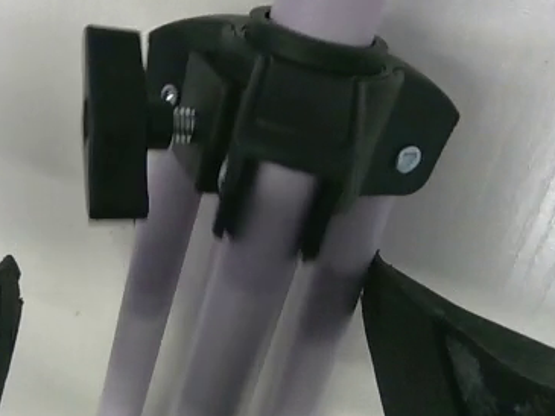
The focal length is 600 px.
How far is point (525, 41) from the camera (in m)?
0.13
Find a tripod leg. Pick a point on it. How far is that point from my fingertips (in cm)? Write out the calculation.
Where the fingertips would meet: pixel (189, 276), depth ≈ 14.9 cm
Tripod leg: pixel (256, 263), depth ≈ 10.8 cm
Forward = object depth − fingertip depth = 10.8 − 14.9 = -4.1 cm
Right of the fingertips ≈ 1.4 cm
Down from the fingertips ≈ -0.8 cm
Distance = √(forward² + right² + down²) = √((-4.1)² + 1.4² + (-0.8)²) = 4.4 cm
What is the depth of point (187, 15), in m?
0.15
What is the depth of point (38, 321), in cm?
21.9
